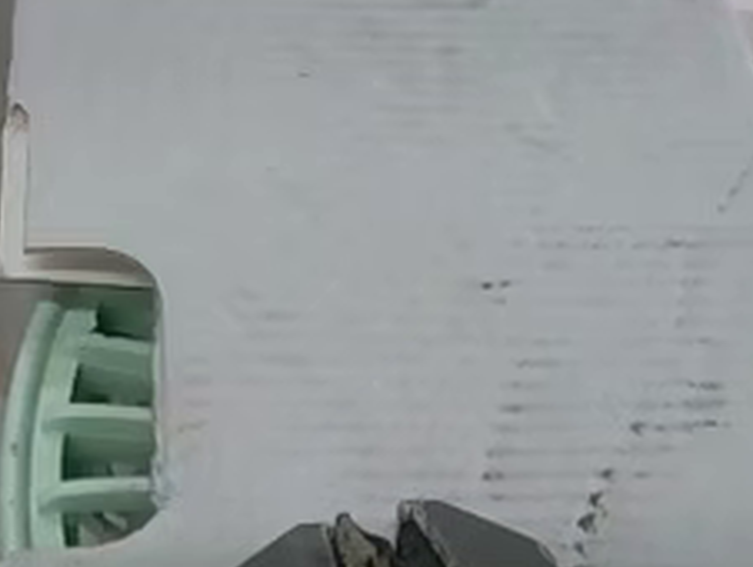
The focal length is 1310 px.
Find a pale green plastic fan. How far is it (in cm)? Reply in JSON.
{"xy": [88, 395], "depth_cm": 11.8}
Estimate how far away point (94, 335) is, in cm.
12.0
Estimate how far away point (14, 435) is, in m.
0.11
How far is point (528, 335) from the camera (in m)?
0.12
